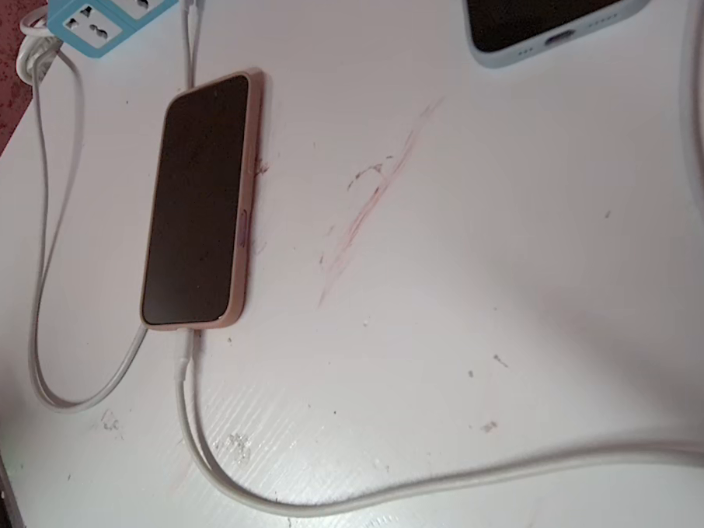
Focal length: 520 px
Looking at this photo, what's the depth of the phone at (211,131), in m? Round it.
It's about 0.33 m away.
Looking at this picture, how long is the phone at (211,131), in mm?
About 149 mm, I think.
